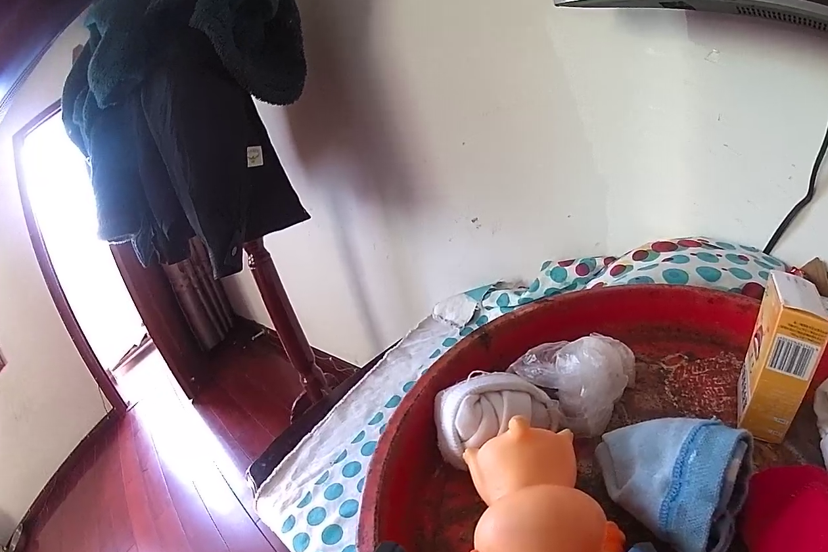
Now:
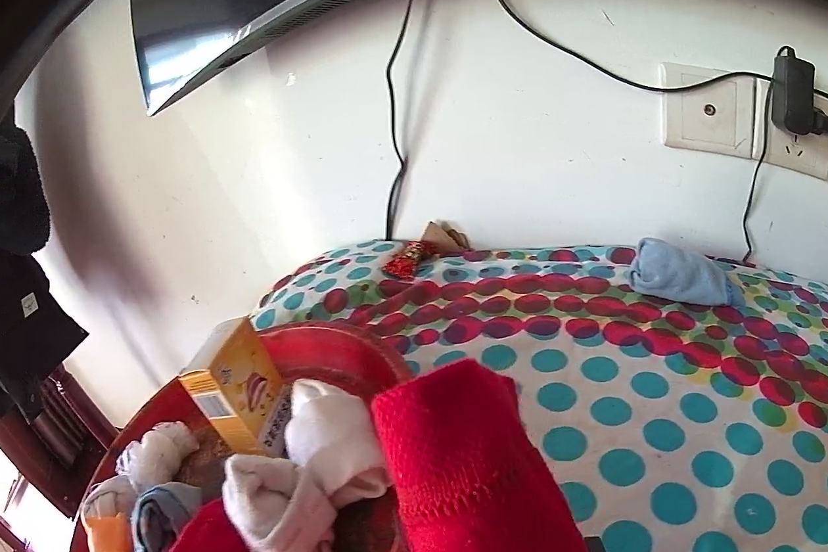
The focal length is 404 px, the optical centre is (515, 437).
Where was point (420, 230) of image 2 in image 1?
[803, 261]
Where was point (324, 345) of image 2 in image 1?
hidden
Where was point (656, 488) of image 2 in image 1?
out of view
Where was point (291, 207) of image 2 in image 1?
[669, 175]
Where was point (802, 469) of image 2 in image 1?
out of view
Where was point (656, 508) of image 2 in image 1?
out of view
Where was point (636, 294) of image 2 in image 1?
out of view
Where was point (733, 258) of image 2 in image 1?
out of view
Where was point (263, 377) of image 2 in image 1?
hidden
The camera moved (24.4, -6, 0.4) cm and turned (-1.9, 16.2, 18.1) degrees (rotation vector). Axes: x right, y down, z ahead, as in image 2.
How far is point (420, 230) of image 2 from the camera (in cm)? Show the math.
In image 1: (803, 261)
Lens distortion: too large to triangulate
Depth ≈ 39.7 cm
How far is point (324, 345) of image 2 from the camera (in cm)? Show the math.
In image 1: hidden, so can't triangulate
Depth ≈ 27.2 cm
